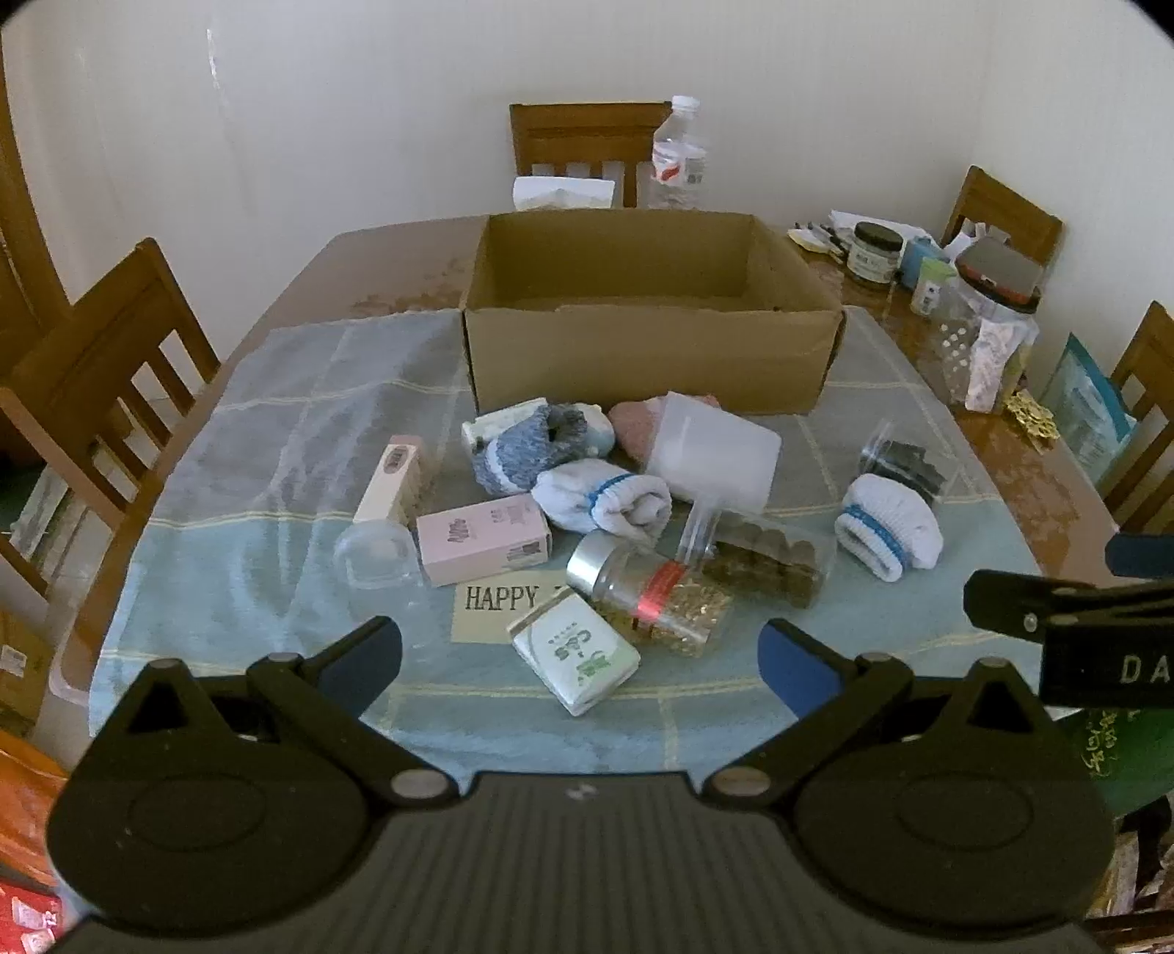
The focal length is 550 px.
To get to the small white packet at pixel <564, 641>, does the cardboard box at pixel <564, 332> need to travel up or down in the frame? Format: JSON
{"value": "down"}
On the screen, to get to the cardboard box at pixel <564, 332>, which vertical direction does the pink box at pixel <491, 538> need to take? Format: JSON
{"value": "up"}
Is the pink box at pixel <491, 538> too wide for fingers limited to a 2cm opening? Format: JSON
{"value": true}
